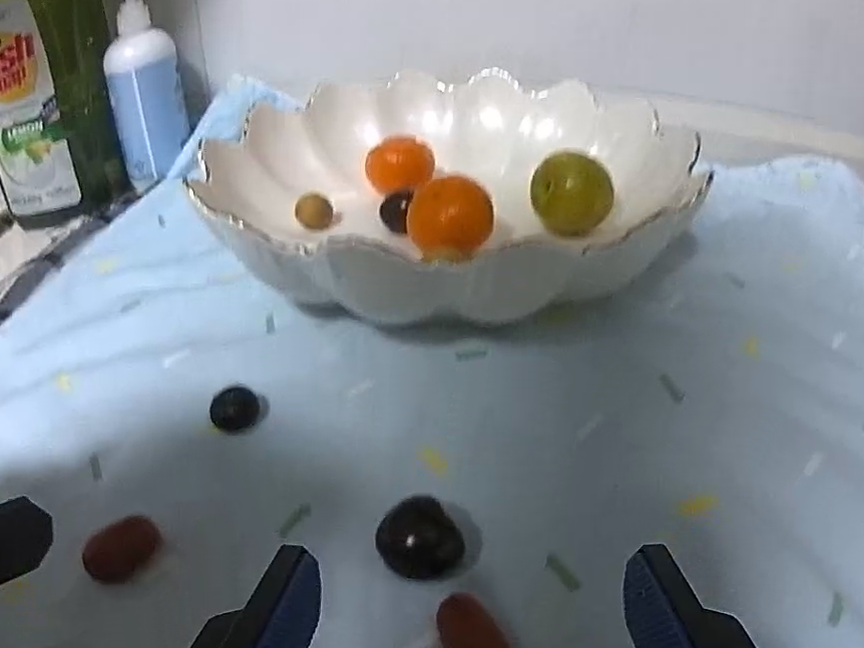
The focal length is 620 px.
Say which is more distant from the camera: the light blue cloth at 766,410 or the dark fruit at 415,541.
light blue cloth
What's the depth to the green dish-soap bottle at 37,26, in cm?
30
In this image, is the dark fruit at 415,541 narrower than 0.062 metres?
Yes
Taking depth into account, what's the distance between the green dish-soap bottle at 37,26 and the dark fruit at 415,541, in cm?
44
